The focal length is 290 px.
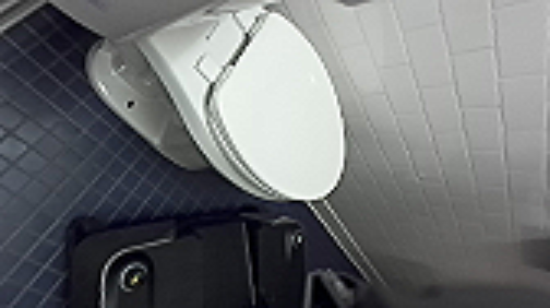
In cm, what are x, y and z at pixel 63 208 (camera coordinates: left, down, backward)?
(53.7, 12.2, -75.9)

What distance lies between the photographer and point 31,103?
72.8 cm

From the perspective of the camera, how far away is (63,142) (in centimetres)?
77.2

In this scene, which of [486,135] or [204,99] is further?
[486,135]

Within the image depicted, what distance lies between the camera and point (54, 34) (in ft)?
2.527

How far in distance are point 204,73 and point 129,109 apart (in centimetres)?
40.6

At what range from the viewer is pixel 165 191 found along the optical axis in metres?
0.960

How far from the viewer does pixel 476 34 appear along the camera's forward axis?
22.30 inches

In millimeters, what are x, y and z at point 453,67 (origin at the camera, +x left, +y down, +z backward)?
(-401, -206, -638)

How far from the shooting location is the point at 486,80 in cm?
62.1

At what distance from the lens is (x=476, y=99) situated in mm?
663

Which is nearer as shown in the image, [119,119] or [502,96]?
[502,96]

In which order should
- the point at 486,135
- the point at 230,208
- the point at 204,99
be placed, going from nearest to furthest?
the point at 204,99
the point at 486,135
the point at 230,208

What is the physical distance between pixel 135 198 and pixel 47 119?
308 millimetres

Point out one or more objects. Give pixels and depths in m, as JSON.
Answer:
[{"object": "floor", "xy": [50, 165], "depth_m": 0.747}]

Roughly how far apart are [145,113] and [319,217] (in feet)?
3.461

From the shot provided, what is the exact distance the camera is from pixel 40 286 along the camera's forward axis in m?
0.713

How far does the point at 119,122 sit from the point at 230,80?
484mm
